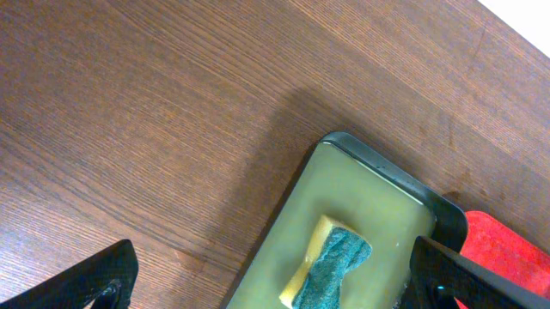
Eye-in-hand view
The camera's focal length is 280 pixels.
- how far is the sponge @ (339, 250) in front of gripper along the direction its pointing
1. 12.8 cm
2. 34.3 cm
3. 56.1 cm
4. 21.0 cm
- 1
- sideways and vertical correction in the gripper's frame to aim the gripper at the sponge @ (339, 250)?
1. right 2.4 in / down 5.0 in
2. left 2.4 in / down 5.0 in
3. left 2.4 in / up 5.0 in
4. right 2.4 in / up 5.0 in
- 1
